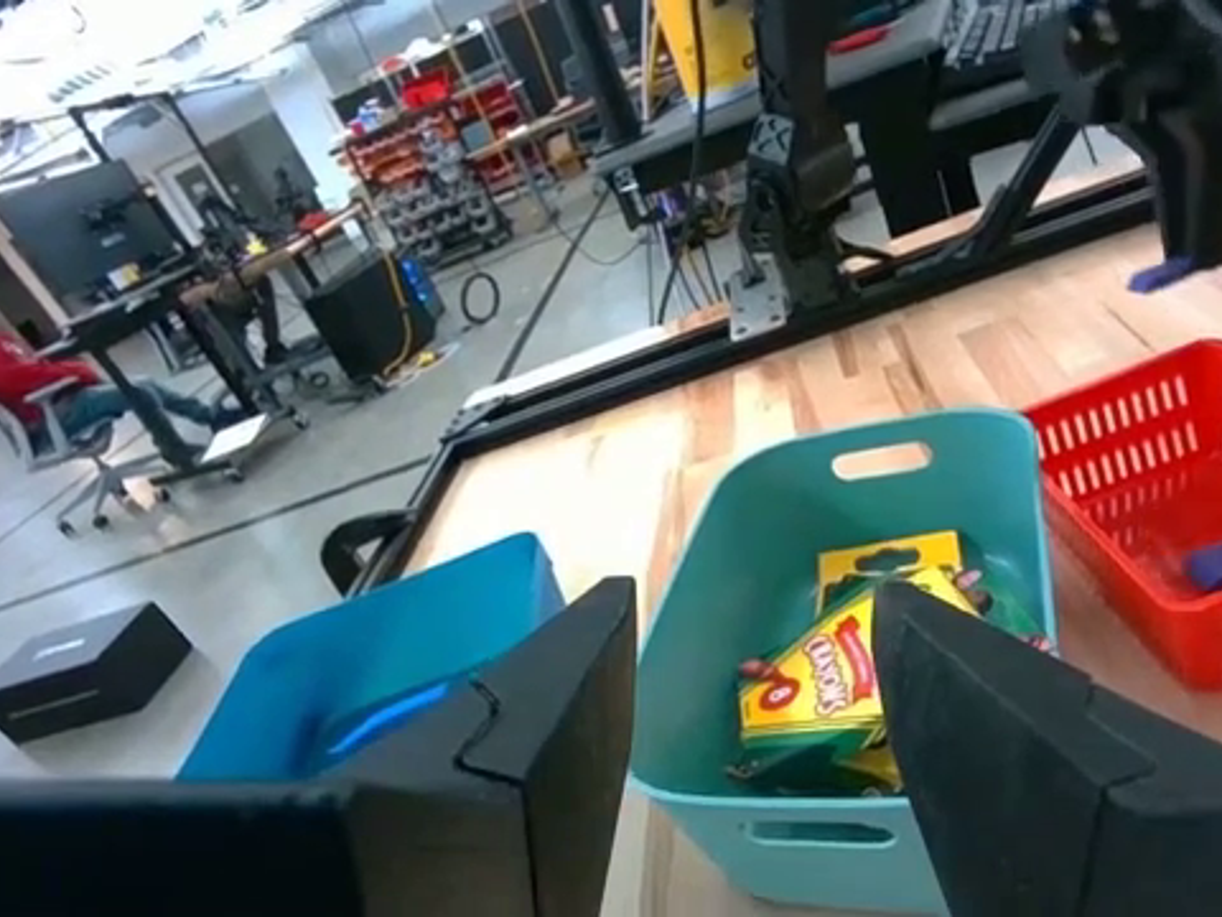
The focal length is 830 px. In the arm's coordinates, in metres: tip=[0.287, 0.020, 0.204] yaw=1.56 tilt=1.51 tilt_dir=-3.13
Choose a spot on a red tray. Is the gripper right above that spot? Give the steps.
Red tray: at (1200, 449)
Going straight down, the gripper lands: below the image
Error right in the image ≈ 0.186 m
Error up in the image ≈ 0.262 m
Image right, in the arm's axes = (cos(yaw), sin(yaw)) = (cos(1.56), sin(1.56)) = (0.011, 1.000)
Image up, in the arm's axes = (-sin(yaw), cos(yaw)) = (-1.000, 0.011)
Move = error right * image right + error up * image up = 0.186 * (0.011, 1.000) + 0.262 * (-1.000, 0.011) = (-0.260, 0.189) m
Target = tip + move = (0.287, 0.020) + (-0.260, 0.189) = (0.027, 0.209) m
Length of the move = sqrt((-0.260)^2 + 0.189^2) = 0.321 m
Lined up (within 0.02 m)? 0.321 >= 0.02, so no
